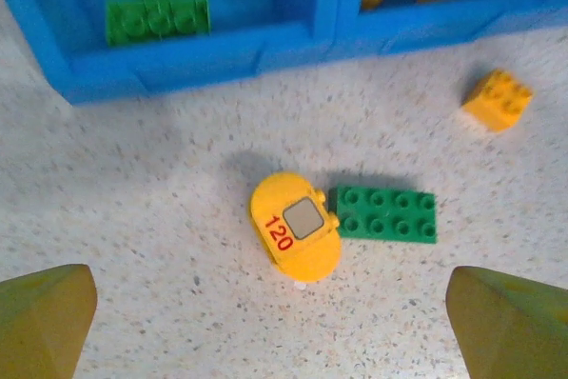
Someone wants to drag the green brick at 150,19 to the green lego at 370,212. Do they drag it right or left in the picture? right
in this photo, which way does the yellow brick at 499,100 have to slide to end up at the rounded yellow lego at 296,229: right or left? left
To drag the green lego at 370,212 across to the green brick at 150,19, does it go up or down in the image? up
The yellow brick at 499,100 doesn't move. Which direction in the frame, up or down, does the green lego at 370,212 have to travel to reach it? up
